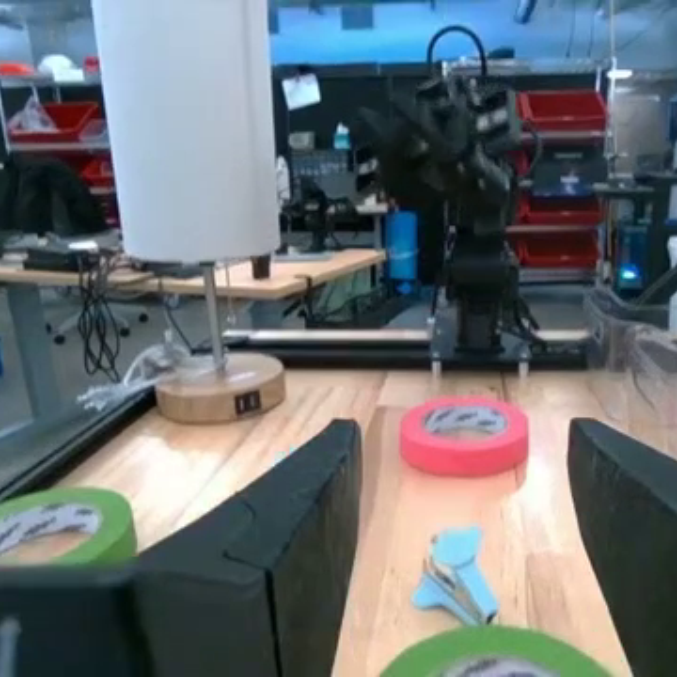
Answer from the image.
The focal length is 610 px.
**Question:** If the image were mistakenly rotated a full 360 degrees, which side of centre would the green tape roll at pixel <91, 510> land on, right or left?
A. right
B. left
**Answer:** B

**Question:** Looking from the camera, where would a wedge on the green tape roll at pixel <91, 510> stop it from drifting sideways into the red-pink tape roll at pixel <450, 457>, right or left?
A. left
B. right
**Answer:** B

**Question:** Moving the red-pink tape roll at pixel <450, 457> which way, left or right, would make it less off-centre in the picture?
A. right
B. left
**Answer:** B

